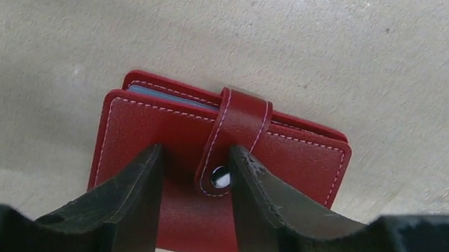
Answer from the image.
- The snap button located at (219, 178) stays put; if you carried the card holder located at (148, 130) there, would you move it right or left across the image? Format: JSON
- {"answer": "right"}
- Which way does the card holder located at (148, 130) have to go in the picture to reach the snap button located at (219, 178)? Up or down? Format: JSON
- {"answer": "down"}
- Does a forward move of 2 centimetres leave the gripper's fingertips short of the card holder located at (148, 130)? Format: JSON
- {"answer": false}
